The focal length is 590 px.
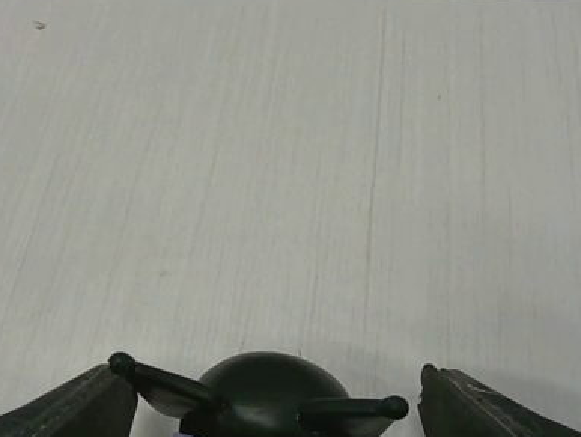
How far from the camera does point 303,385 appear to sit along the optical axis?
0.422ft

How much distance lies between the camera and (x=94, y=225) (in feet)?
0.637

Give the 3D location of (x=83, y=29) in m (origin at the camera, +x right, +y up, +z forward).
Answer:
(-0.083, 0.075, 0.241)

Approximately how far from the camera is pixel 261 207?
193 millimetres

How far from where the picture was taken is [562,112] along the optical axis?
0.204 meters

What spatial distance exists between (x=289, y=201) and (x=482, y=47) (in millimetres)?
94

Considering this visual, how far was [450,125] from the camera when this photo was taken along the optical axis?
20.4cm

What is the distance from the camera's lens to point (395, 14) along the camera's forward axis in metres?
0.232

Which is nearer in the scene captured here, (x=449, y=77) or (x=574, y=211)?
(x=574, y=211)

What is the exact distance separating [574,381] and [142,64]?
18.2 cm

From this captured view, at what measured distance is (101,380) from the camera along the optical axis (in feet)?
0.386

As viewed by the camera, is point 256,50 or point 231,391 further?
point 256,50

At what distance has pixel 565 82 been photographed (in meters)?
0.210

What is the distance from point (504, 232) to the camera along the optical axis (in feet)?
0.599

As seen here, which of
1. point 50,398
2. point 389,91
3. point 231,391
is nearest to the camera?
point 50,398

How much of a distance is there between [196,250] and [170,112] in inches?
2.28

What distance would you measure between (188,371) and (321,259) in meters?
0.052

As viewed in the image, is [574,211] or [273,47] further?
[273,47]

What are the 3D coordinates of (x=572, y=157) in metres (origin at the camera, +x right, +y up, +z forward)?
(0.091, 0.019, 0.195)

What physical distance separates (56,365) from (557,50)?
0.656ft

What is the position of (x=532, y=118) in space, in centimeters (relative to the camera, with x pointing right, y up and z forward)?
(8.1, 3.3, 20.4)

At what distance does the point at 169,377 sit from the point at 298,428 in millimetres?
29

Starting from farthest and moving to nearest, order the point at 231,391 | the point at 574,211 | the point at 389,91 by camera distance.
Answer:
the point at 389,91 → the point at 574,211 → the point at 231,391
